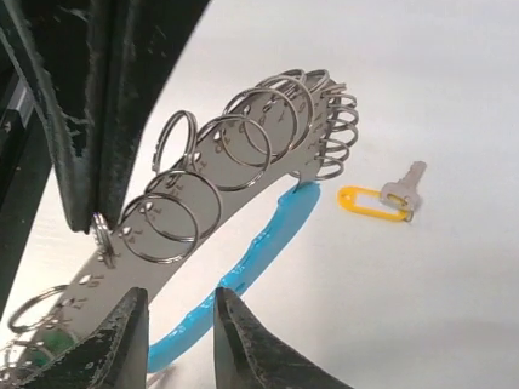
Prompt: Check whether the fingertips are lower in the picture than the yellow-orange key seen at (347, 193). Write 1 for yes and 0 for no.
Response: 1

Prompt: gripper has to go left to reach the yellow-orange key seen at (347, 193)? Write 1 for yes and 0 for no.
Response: 0

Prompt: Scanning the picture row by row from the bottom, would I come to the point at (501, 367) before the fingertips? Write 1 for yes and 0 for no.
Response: 1

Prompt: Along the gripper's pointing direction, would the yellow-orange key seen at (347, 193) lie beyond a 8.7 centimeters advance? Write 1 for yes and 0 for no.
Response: 1

